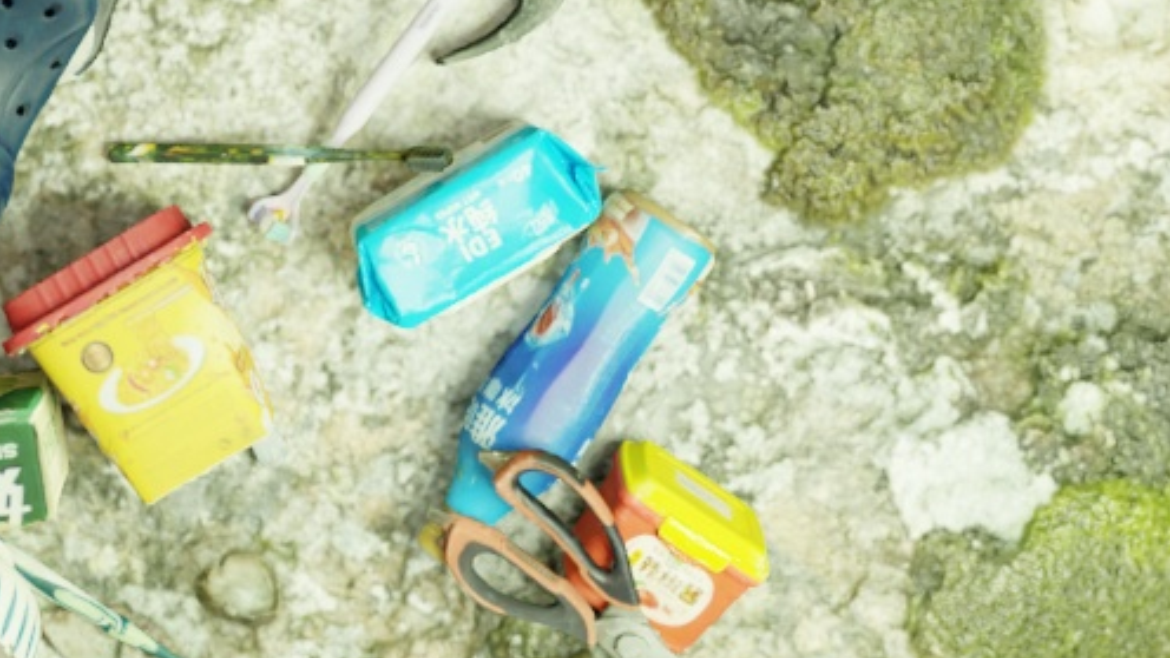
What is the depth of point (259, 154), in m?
1.12
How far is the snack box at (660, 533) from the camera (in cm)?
114.4
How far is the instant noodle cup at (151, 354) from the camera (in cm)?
110.4
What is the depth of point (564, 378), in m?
1.11
